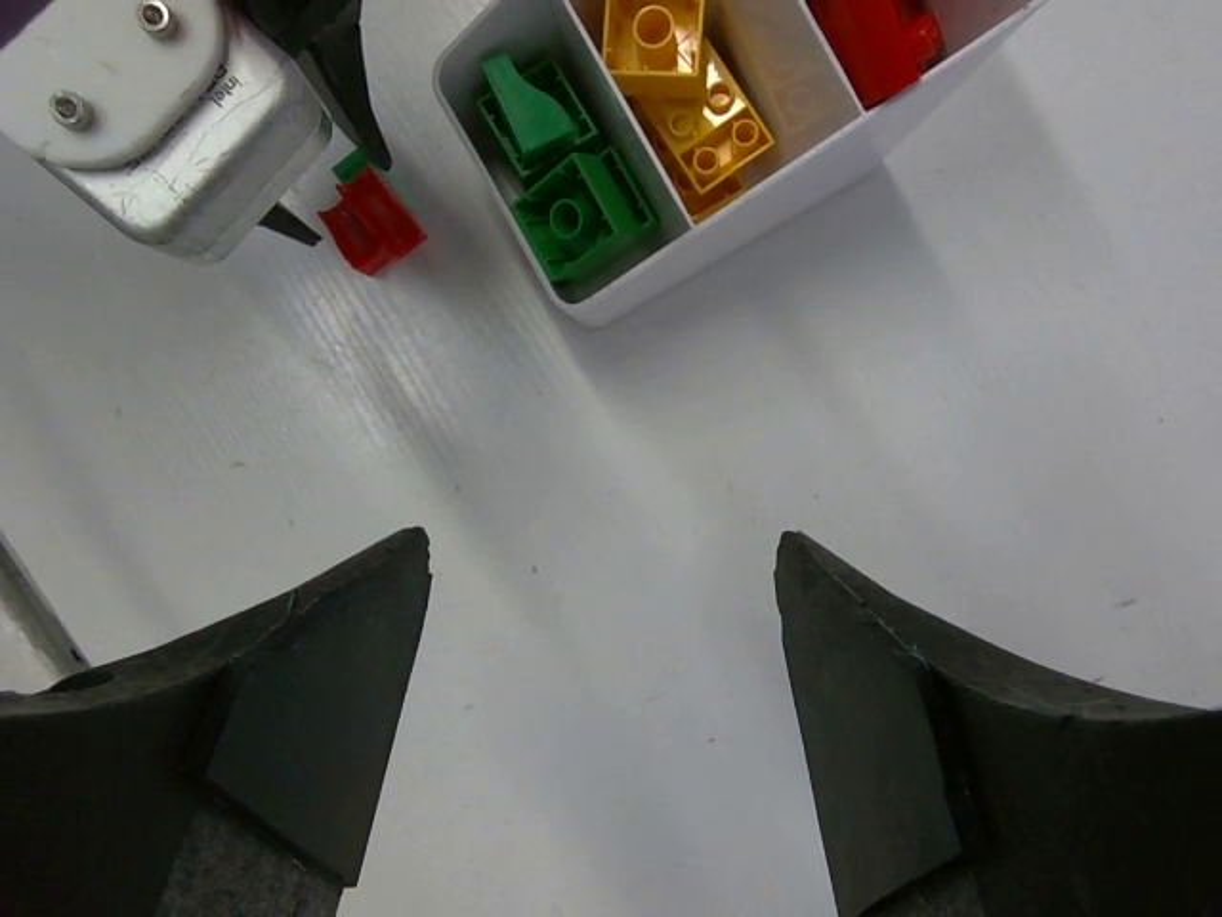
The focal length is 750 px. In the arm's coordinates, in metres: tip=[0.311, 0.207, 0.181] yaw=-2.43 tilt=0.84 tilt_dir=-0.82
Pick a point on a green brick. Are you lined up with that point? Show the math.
Green brick: at (583, 214)
Where the gripper would land if it went straight down: (634, 482)
Gap right in the image ≈ -0.015 m
Gap up in the image ≈ 0.096 m
Image right, in the arm's axes = (cos(yaw), sin(yaw)) = (cos(-2.43), sin(-2.43)) = (-0.757, -0.653)
Image up, in the arm's axes = (-sin(yaw), cos(yaw)) = (0.653, -0.757)
Move = gap right · image right + gap up · image up = -0.015 · (-0.757, -0.653) + 0.096 · (0.653, -0.757) = (0.074, -0.063) m
New position = tip + move = (0.311, 0.207) + (0.074, -0.063) = (0.385, 0.144) m
Length of the move = √(0.074² + (-0.063)²) = 0.097 m
Lined up (within 0.02 m)? 0.097 ≥ 0.02, so no
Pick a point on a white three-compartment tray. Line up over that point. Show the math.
White three-compartment tray: at (833, 142)
Where the gripper would land if it went straight down: (634, 482)
Gap right in the image ≈ 0.058 m
Gap up in the image ≈ 0.099 m
Image right, in the arm's axes = (cos(yaw), sin(yaw)) = (cos(-2.43), sin(-2.43)) = (-0.757, -0.653)
Image up, in the arm's axes = (-sin(yaw), cos(yaw)) = (0.653, -0.757)
Move = gap right · image right + gap up · image up = 0.058 · (-0.757, -0.653) + 0.099 · (0.653, -0.757) = (0.021, -0.113) m
New position = tip + move = (0.311, 0.207) + (0.021, -0.113) = (0.332, 0.094) m
Length of the move = √(0.021² + (-0.113)²) = 0.115 m
Lined up already (within 0.02 m)? 0.115 ≥ 0.02, so no
